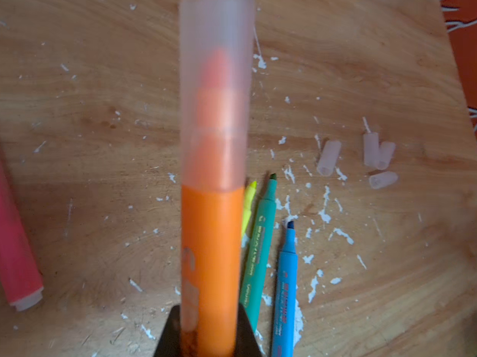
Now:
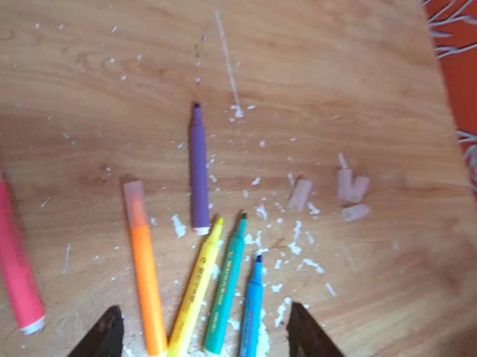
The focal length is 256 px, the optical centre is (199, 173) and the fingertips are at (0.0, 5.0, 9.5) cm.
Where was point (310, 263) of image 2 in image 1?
[340, 233]
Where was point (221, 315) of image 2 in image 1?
[253, 288]
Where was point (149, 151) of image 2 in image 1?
[165, 96]
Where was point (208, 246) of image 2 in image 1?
[243, 210]
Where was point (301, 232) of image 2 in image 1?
[330, 199]
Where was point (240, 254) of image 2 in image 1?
[272, 219]
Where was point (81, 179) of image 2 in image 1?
[85, 122]
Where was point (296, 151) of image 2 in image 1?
[321, 111]
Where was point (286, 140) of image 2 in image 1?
[311, 98]
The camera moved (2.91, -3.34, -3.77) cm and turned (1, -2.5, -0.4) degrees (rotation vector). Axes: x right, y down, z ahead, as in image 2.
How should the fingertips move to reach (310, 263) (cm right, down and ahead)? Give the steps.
In image 1: (340, 233)
Lens distortion: small
Without the rotation = (340, 233) rotated by (-1, 2.5, 0.4) degrees = (355, 240)
Shift in x = 355 - 310 = 45 px
Pixels from centre = 355 - 199 = 156 px
Depth = (focal length * move right - pixels from centre * move ahead) / shift = (256 * 2.91 - 156 * (-3.77)) / 45 = (744.96 - (-588.12)) / 45 = 1333.08 / 45 = 29.6 cm
Right of the camera ~ 12.8 cm
Down from the camera ~ 9.7 cm
From the fingertips = (right, down, depth) - fingertips = (12.8, 9.7, 29.6) - (0.0, 5.0, 9.5) = (12.8, 4.7, 20.1) cm
Between the fingers? no
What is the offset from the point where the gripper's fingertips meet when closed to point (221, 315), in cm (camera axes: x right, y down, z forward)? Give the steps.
In image 1: (253, 288)
Lens distortion: small
Without the rotation = (253, 288) rotated by (-1, 2.5, 0.4) degrees = (264, 295)
Shift in x = 264 - 221 = 43 px
Pixels from centre = 264 - 199 = 65 px
Depth = (focal length * move right - pixels from centre * move ahead) / shift = (256 * 2.91 - 65 * (-3.77)) / 43 = (744.96 - (-245.05)) / 43 = 990.01 / 43 = 23.0 cm
Right of the camera ~ 1.9 cm
Down from the camera ~ 11.9 cm
From the fingertips = (right, down, depth) - fingertips = (1.9, 11.9, 23.0) - (0.0, 5.0, 9.5) = (1.9, 6.9, 13.5) cm
Between the fingers? no
